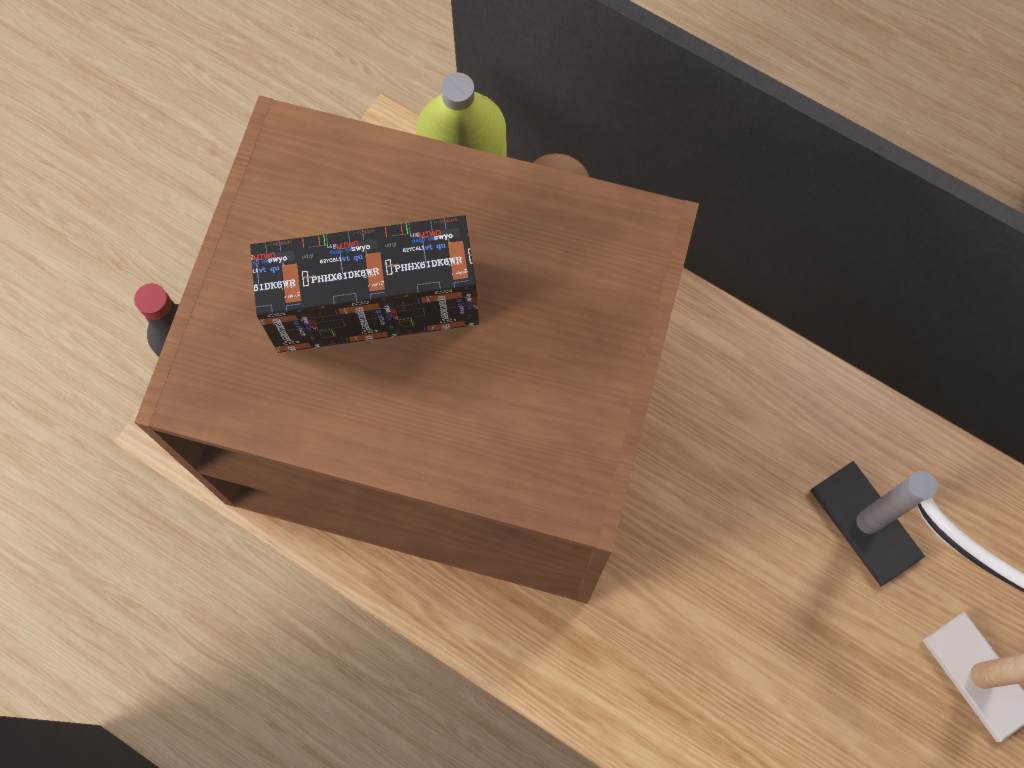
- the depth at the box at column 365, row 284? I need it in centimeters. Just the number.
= 93.1
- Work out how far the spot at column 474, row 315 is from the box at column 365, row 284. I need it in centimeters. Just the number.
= 10.5
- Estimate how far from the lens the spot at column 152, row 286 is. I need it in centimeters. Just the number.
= 113.2
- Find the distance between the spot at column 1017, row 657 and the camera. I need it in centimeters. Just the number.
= 112.8
